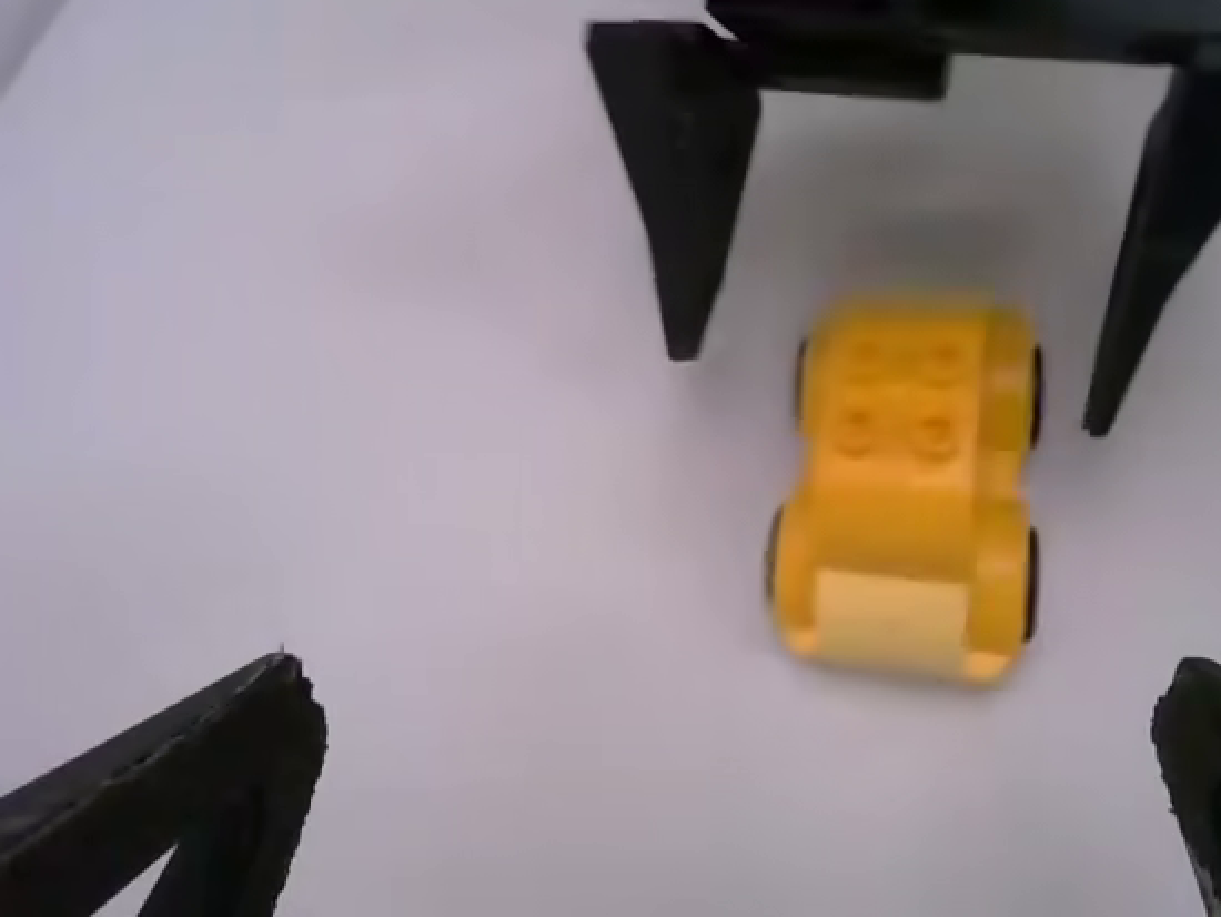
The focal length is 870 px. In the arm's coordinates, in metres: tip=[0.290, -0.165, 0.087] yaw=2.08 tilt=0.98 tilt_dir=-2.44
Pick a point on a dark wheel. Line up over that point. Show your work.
Dark wheel: at (1033, 560)
Where the gripper would land: (882, 787)
Error right in the picture ≈ 0.040 m
Error up in the picture ≈ 0.044 m
Picture right, in the arm's axes = (cos(yaw), sin(yaw)) = (cos(2.08), sin(2.08)) = (-0.487, 0.873)
Picture up, in the arm's axes = (-sin(yaw), cos(yaw)) = (-0.873, -0.487)
Move = error right · picture right + error up · picture up = 0.040 · (-0.487, 0.873) + 0.044 · (-0.873, -0.487) = (-0.058, 0.013) m
Goal = tip + move = (0.290, -0.165) + (-0.058, 0.013) = (0.232, -0.152) m
Distance to move = √((-0.058)² + 0.013²) = 0.059 m
Lined up before moving (within 0.02 m)? 0.059 ≥ 0.02, so no
